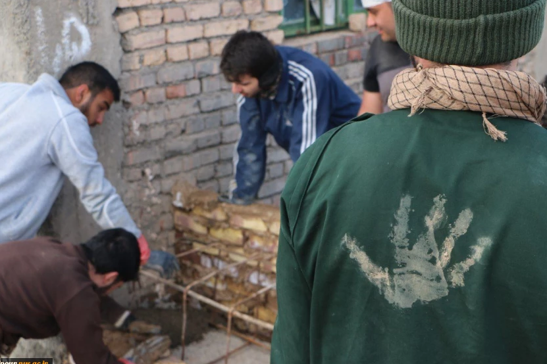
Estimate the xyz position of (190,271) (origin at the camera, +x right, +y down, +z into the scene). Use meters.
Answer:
(-0.55, 0.59, 4.00)

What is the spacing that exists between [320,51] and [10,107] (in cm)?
239

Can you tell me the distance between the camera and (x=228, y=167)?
4.18 meters

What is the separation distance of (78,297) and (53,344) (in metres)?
0.85

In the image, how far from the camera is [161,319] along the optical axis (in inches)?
150

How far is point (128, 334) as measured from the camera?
3469 millimetres

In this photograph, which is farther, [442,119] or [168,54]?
[168,54]

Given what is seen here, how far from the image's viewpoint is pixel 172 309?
3.97 meters

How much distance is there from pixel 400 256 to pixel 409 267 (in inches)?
1.1

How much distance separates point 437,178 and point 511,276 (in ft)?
0.69

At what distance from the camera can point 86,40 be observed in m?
3.28

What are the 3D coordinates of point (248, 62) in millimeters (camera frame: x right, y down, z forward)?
(-137, -656, 3311)

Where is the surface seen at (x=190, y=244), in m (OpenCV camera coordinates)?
(-0.54, 0.41, 3.96)

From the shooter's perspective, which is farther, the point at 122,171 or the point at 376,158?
the point at 122,171

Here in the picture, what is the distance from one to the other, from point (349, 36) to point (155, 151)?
190cm

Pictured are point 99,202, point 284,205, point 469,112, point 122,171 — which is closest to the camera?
point 469,112

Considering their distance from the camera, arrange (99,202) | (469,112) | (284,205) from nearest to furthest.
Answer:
(469,112) < (284,205) < (99,202)

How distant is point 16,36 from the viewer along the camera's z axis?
3.06 meters

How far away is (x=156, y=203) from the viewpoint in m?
3.86

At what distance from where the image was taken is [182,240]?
157 inches

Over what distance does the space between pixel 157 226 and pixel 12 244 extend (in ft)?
4.21

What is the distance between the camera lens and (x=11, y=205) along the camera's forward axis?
2.92 m
